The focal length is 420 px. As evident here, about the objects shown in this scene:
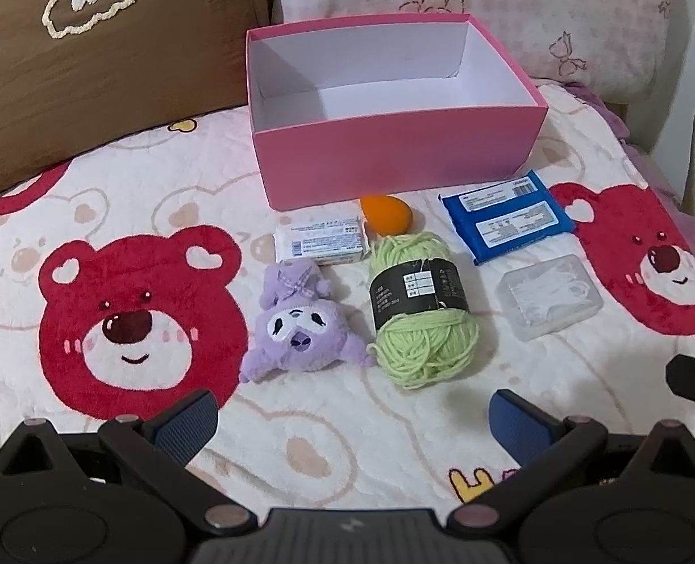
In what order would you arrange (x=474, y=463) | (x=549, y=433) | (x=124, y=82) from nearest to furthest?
(x=549, y=433)
(x=474, y=463)
(x=124, y=82)

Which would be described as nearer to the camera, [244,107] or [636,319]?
[636,319]

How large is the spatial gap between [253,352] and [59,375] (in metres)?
0.205

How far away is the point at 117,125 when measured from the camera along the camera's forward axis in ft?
1.516

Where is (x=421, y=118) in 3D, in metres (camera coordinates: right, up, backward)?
(0.064, 0.142, -0.346)

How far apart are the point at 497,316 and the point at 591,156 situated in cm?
27.4

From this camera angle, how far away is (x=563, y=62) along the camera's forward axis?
49.9 cm

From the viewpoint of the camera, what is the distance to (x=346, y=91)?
516 millimetres

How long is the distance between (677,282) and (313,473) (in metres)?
0.422

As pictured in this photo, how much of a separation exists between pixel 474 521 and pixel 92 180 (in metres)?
0.547

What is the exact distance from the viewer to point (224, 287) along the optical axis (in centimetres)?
38.4

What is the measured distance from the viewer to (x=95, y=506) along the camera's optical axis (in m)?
0.054

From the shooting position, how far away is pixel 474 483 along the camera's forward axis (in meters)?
0.286

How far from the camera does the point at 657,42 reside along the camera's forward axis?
468mm

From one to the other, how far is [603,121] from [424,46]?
26.8 centimetres

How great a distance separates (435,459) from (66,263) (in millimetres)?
422

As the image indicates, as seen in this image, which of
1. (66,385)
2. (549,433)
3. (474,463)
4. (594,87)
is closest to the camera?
(549,433)

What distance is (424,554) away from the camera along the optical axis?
5.0 cm

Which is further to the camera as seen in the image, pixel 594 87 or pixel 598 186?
pixel 594 87

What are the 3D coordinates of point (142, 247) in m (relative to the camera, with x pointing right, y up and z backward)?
(-0.213, 0.037, -0.405)

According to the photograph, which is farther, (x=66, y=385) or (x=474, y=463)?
(x=66, y=385)

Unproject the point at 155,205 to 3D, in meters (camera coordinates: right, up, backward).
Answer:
(-0.212, 0.086, -0.431)

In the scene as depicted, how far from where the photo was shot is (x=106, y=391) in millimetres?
327
